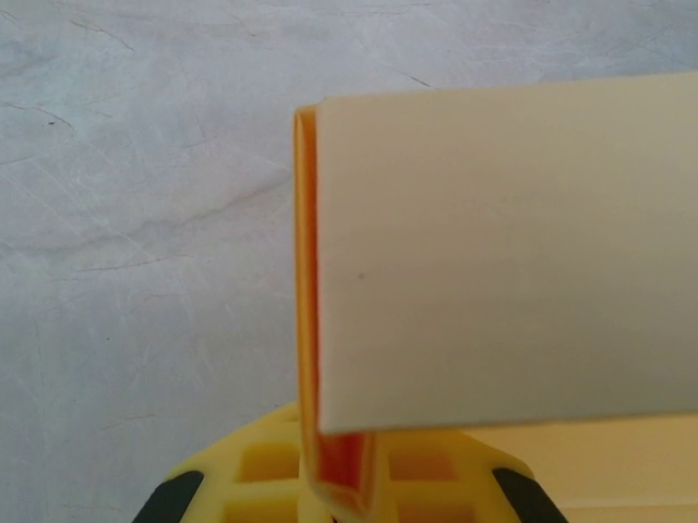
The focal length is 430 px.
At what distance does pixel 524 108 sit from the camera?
0.161ft

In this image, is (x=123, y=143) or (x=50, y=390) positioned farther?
(x=123, y=143)

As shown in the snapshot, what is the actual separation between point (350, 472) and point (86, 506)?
4.18 inches

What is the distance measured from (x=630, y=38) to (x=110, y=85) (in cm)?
25.0

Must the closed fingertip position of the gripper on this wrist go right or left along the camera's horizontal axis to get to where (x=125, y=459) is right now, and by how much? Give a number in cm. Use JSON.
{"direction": "left", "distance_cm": 6.7}

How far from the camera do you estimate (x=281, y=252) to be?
6.22 inches

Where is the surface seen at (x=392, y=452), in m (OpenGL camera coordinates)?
(0.008, -0.031, -0.069)

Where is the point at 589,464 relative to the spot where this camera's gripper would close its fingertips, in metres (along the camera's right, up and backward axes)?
(0.069, -0.022, -0.027)

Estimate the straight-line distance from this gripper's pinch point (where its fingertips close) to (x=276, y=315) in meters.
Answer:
0.061

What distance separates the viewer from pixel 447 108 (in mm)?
49

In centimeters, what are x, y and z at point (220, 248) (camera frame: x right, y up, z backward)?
(-4.6, 0.5, -16.0)

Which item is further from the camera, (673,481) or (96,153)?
(96,153)

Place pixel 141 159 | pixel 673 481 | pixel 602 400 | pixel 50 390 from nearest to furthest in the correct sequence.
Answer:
pixel 602 400 → pixel 673 481 → pixel 50 390 → pixel 141 159

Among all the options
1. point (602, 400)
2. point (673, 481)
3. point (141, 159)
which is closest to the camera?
point (602, 400)

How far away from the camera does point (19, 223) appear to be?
0.172 m

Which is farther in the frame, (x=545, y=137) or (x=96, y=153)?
(x=96, y=153)

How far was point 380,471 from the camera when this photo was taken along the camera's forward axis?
0.062 meters

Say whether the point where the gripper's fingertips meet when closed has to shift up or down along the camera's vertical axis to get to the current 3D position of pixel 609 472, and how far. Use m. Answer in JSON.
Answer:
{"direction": "down", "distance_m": 0.024}

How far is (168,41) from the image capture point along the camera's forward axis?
0.721 ft

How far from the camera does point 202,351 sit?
143 mm

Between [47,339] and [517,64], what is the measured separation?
0.733 ft

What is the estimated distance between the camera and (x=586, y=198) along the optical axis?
0.045m

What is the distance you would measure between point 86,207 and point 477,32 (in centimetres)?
19.6

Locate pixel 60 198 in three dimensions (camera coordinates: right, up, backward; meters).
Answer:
(-0.117, 0.027, -0.176)

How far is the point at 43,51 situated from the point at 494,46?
0.231 metres

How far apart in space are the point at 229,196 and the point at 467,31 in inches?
5.62

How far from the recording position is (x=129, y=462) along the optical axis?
12.8 cm
